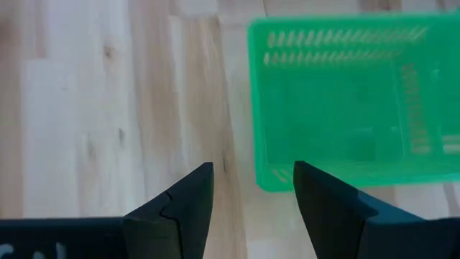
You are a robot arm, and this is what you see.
Along the gripper's pointing direction, how far is the fingertip plane from the green basket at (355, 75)? A rough figure will do. Reply in plain English.
5 inches along the approach axis.

So if I just push forward from here, do I pass within 2 inches of the green basket? Reply YES or NO.
NO

